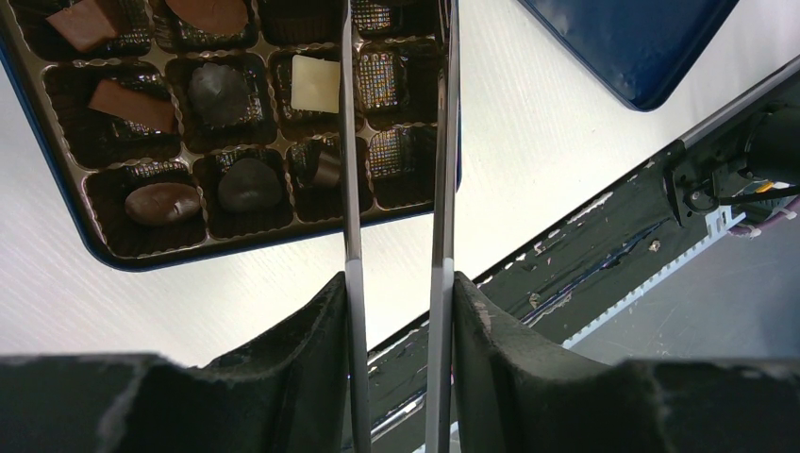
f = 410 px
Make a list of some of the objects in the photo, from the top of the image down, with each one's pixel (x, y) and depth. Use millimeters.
brown chocolate: [87, 25]; 166 mm
dark blue lid: [641, 50]; 298 mm
white chocolate: [315, 83]; 217 mm
brown chocolate: [220, 94]; 203 mm
brown chocolate: [109, 97]; 187 mm
chocolate box: [95, 159]; 178 mm
brown chocolate: [326, 175]; 230 mm
brown chocolate: [249, 184]; 222 mm
brown chocolate: [156, 204]; 213 mm

